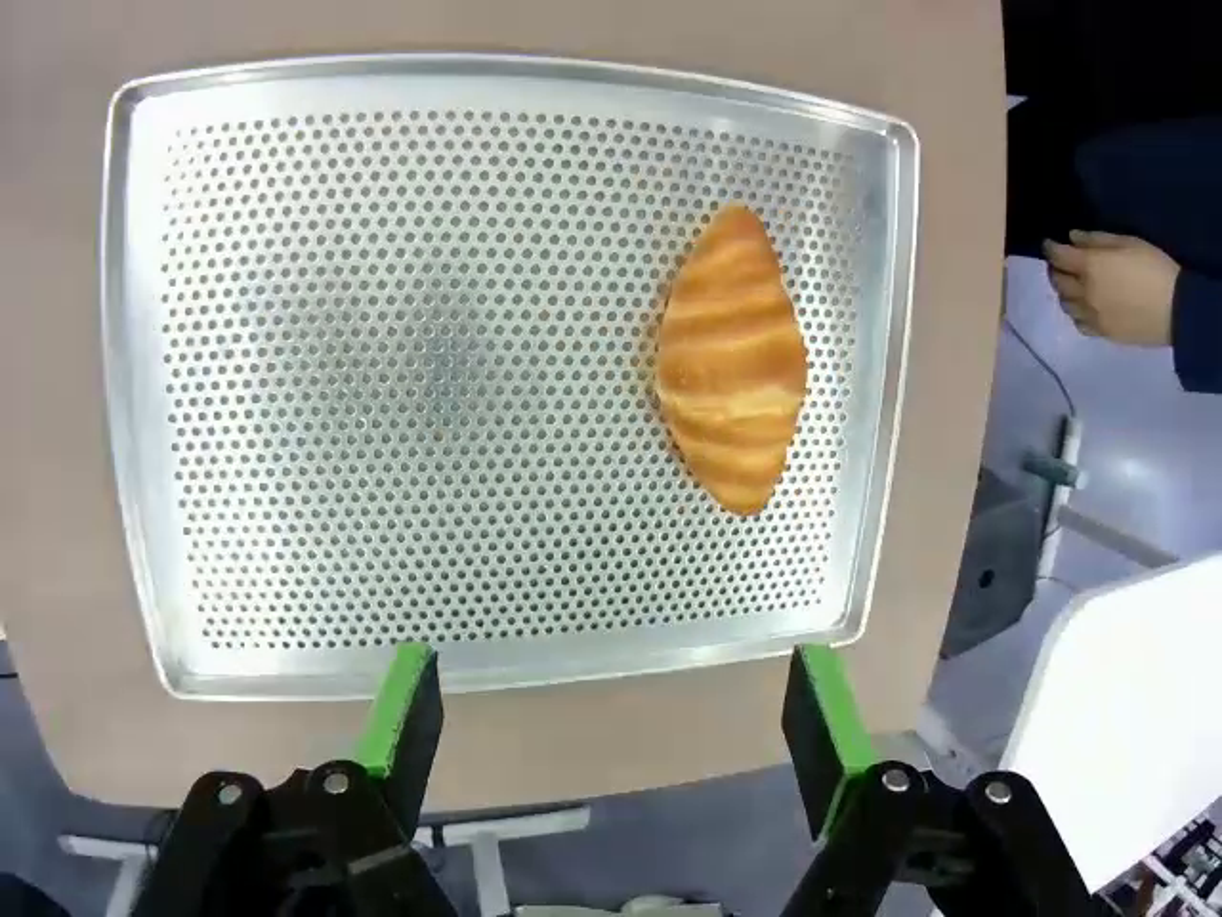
**To grasp the bread, what opening width is needed?**
0.069 metres wide.

**What's the distance to the bread from the camera position?**
Maybe 0.293 metres.

**Work out how long the bread is.**
That's around 0.145 metres.

